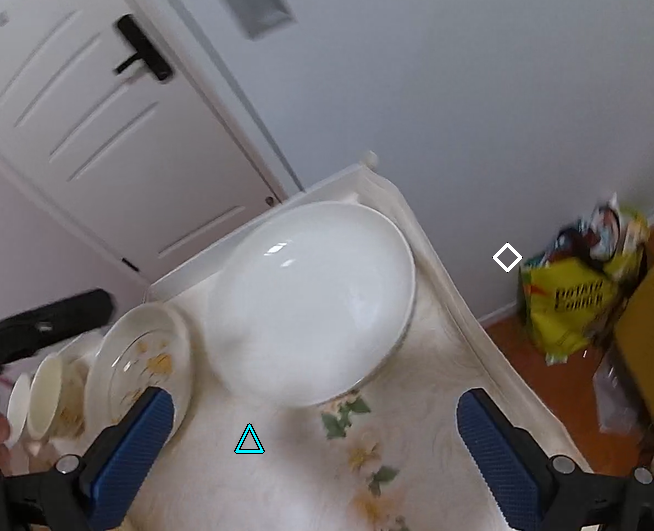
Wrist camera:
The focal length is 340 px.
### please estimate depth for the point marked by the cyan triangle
Approximately 0.222 m.

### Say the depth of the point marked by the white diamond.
Approximately 0.606 m.

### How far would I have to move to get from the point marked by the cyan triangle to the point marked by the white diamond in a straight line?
Approximately 0.586 m.

